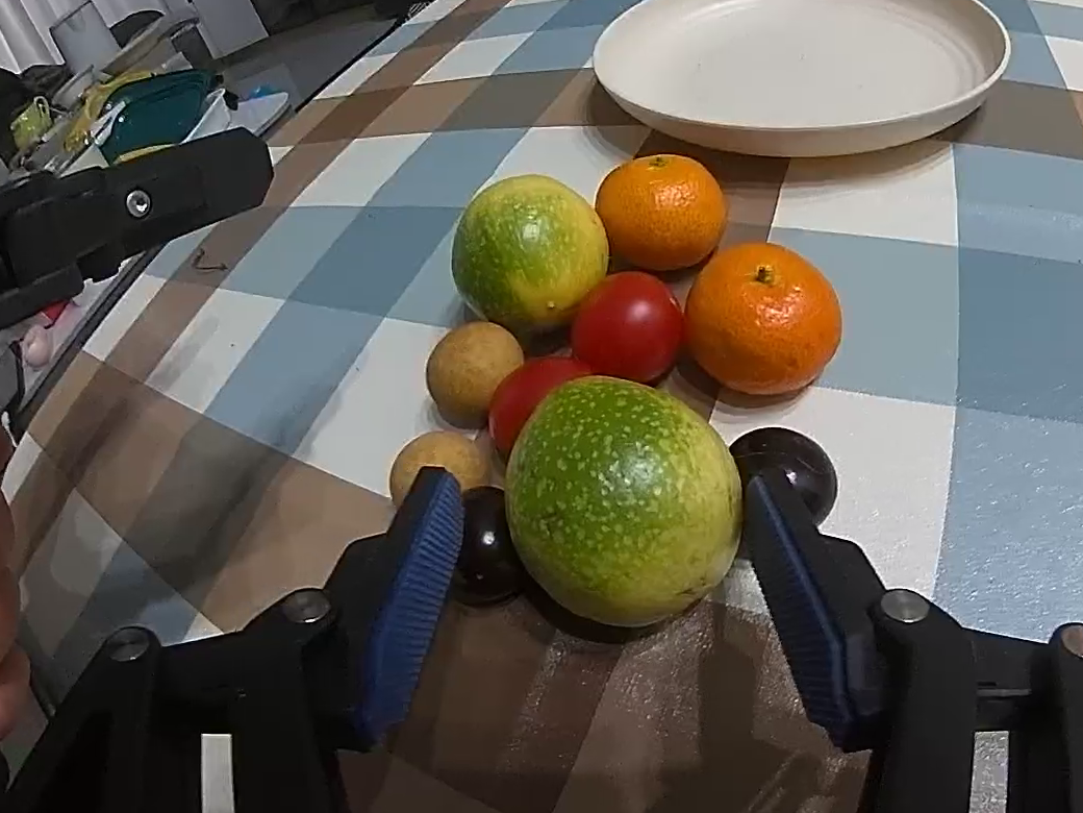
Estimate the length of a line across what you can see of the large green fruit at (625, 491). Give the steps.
Actual size: about 4.7 cm
Endpoints: (593, 620), (651, 388)
Size in pixels = sqrt((651 - 593)^2 + (620 - 388)^2) = 239 px
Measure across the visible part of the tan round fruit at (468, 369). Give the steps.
Actual size: about 2.9 cm
Endpoints: (441, 409), (499, 325)
Size in pixels = sqrt((499 - 441)^2 + (409 - 325)^2) = 102 px
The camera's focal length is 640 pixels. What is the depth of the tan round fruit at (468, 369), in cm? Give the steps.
Distance = focal length * actual size / size in pixels = 640 * 2.9 / 102 = 18.2 cm
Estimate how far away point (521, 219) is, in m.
0.178
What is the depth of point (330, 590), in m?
0.081
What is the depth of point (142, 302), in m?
0.317
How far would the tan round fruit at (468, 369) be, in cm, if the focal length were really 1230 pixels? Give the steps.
Distance = focal length * actual size / size in pixels = 1230 * 2.9 / 102 = 35.0 cm
